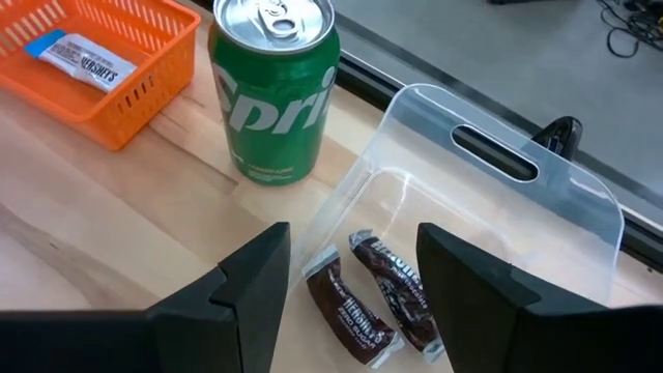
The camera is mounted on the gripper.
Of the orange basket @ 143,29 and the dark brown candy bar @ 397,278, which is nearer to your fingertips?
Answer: the dark brown candy bar
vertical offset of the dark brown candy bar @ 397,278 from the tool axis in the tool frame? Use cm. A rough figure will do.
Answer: down by 7 cm
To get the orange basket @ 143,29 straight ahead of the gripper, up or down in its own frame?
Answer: up
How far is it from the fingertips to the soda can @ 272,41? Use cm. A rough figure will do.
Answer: 9 cm
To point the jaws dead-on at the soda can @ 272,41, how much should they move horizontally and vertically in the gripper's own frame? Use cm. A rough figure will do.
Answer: left by 4 cm; up by 6 cm
